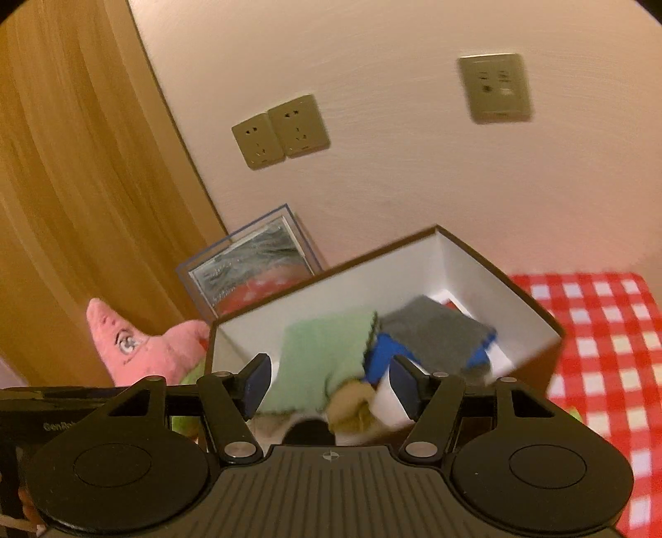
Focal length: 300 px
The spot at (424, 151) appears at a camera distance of 39cm.
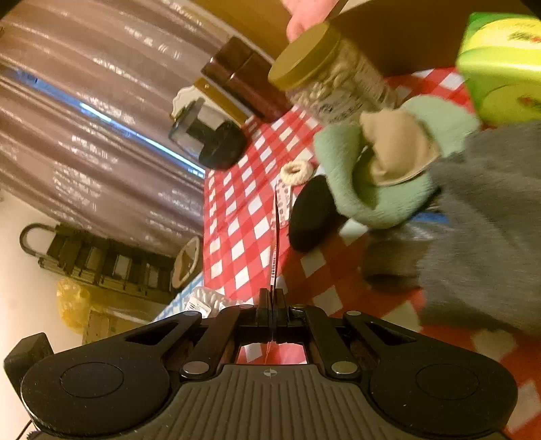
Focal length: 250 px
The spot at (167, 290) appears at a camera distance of 206cm.
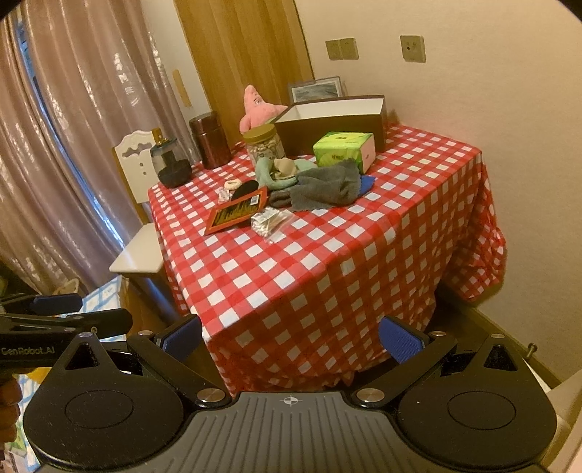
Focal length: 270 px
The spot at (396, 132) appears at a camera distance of 80cm.
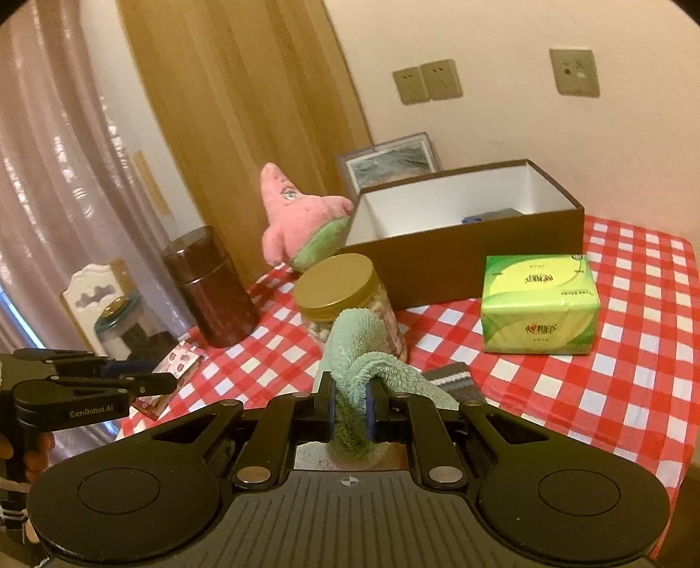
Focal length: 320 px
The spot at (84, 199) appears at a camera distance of 97cm.
